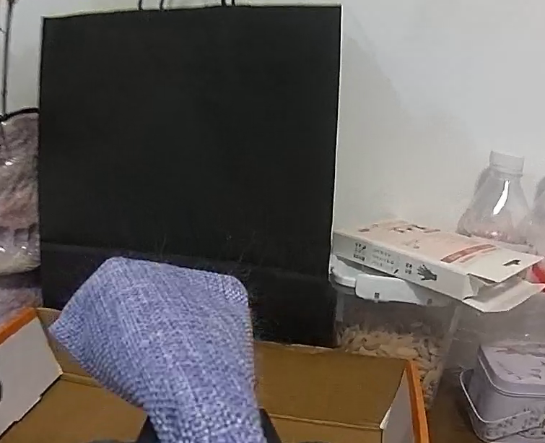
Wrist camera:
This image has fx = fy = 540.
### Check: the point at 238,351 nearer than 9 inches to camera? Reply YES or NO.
YES

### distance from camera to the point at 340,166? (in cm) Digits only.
51.1

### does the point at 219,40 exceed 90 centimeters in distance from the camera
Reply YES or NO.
NO

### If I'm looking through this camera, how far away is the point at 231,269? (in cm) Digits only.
42.5

